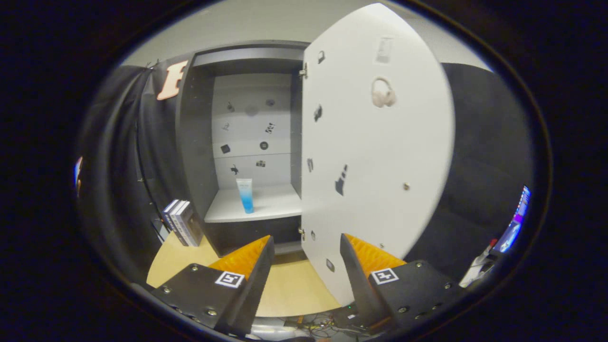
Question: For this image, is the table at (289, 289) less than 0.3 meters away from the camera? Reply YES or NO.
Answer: NO

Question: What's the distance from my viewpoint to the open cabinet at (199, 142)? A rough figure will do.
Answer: About 0.43 meters from the camera.

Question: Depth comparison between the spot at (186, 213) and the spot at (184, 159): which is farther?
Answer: The farther one is the spot at (186, 213).

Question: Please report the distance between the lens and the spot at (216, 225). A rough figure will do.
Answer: Estimated at 0.51 meters.

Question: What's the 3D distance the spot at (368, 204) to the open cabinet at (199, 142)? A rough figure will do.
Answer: My estimate is 0.54 meters.

